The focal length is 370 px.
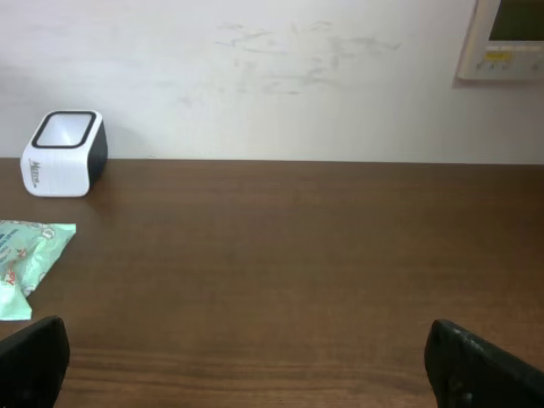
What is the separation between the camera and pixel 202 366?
10.89 inches

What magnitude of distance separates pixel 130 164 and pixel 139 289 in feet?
1.01

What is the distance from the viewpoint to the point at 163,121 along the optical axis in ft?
1.94

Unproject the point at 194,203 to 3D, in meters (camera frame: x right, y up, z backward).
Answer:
(-0.106, 0.001, -0.495)

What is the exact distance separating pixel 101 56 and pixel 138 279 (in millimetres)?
368

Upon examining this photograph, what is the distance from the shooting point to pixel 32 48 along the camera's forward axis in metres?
0.52

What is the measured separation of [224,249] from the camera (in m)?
0.41

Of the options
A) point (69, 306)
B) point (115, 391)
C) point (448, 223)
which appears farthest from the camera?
point (448, 223)

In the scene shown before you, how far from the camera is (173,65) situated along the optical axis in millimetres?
549

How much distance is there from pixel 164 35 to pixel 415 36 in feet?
1.22

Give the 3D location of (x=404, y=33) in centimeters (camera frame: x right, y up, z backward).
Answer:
(19.4, 25.2, -55.4)

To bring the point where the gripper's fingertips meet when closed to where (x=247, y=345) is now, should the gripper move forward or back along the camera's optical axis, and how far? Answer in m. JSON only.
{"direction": "forward", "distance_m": 0.203}

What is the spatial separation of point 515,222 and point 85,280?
20.65 inches

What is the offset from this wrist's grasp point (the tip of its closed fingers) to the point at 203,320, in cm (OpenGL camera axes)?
(-5.3, -6.7, -22.2)

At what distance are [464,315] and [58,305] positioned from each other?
0.37 metres

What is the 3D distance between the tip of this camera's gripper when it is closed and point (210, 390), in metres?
0.20

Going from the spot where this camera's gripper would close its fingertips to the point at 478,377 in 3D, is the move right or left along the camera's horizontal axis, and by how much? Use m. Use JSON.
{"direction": "right", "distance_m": 0.049}

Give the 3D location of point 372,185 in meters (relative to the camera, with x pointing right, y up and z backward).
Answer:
(0.152, 0.029, -0.575)

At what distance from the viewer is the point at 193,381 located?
266 mm

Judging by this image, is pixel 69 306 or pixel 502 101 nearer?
pixel 69 306

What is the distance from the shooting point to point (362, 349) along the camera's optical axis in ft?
0.99

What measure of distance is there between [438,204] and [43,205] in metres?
0.54

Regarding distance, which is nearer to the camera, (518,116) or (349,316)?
(349,316)

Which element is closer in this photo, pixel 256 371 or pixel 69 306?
pixel 256 371

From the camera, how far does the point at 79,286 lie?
1.126 ft

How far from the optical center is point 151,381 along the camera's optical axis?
263 millimetres

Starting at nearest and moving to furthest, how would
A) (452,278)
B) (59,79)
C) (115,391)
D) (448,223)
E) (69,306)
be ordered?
(115,391)
(69,306)
(452,278)
(448,223)
(59,79)
